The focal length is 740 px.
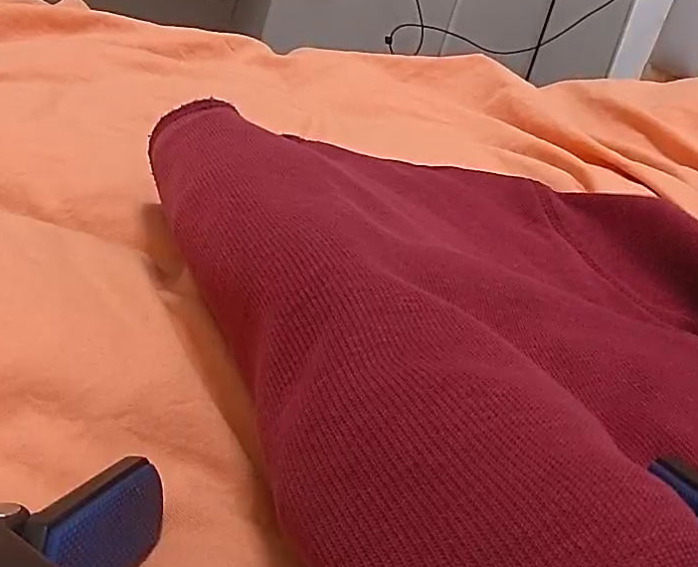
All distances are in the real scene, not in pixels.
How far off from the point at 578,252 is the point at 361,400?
7.43 inches

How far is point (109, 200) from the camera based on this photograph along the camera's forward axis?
27.8cm

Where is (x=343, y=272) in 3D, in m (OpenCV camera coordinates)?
(-0.001, -0.002, 0.158)

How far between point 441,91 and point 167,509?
56.2cm

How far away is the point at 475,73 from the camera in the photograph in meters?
0.661

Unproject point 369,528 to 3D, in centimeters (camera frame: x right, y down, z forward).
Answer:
(0.3, 3.9, 11.4)

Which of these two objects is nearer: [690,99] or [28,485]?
[28,485]

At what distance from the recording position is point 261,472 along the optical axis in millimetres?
172

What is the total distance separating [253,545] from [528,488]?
69 millimetres

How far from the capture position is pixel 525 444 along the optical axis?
0.114m

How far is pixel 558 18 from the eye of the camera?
2042 mm

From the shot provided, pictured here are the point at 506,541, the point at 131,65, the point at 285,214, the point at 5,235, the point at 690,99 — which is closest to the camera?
the point at 506,541

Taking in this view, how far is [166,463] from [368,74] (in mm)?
543

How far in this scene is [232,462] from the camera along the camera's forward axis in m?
0.172

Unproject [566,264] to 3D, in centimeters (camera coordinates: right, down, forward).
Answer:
(8.1, -0.7, 27.3)

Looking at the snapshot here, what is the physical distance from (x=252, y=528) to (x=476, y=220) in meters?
0.156

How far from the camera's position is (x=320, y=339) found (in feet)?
0.477

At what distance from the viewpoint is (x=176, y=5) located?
7.275ft

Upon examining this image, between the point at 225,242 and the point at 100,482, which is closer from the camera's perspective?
the point at 100,482

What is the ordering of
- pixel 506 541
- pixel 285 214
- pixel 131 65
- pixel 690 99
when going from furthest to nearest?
1. pixel 690 99
2. pixel 131 65
3. pixel 285 214
4. pixel 506 541

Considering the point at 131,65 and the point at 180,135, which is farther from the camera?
the point at 131,65

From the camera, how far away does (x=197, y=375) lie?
7.61 inches

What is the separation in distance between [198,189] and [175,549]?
105mm
